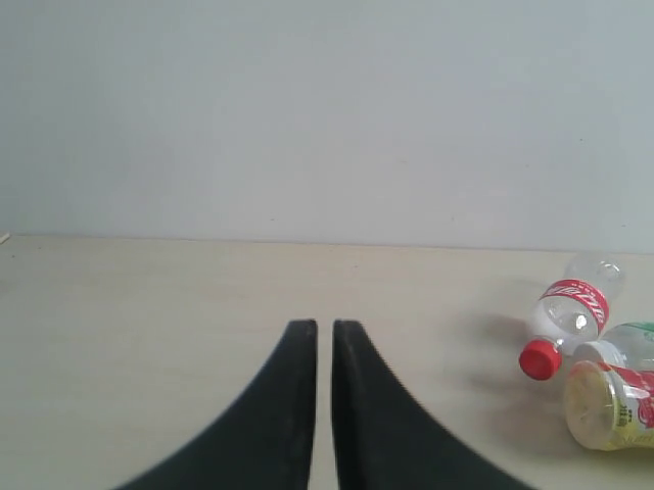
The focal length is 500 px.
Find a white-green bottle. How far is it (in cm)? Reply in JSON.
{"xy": [625, 346], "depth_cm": 39.6}
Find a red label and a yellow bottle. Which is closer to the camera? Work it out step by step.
Red label: pixel (575, 290), depth ≈ 48.6 cm
Yellow bottle: pixel (607, 398), depth ≈ 34.9 cm
Depths: 34.9 < 48.6
Closer to the camera: yellow bottle
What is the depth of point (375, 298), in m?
0.583
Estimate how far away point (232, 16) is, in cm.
56.0
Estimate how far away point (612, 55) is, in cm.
58.6
